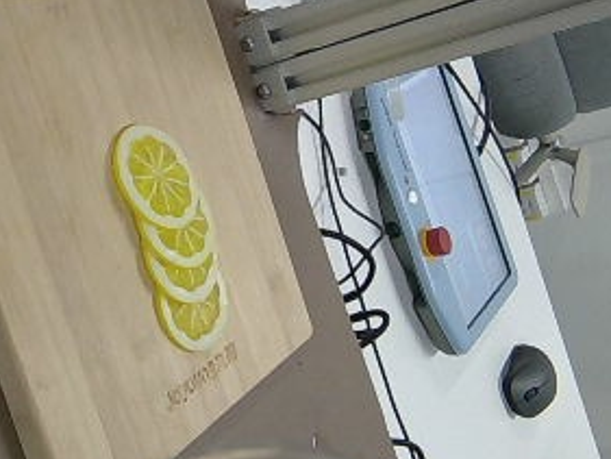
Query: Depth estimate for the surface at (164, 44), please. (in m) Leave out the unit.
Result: 0.559
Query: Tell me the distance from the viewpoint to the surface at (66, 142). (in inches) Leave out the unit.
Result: 18.8
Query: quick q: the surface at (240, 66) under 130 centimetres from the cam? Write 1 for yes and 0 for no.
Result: 1
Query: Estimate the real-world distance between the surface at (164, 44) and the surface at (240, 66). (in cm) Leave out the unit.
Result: 9.1
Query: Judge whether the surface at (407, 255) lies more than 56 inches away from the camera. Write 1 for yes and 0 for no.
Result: 0
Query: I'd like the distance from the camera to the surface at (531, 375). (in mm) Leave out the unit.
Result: 1231
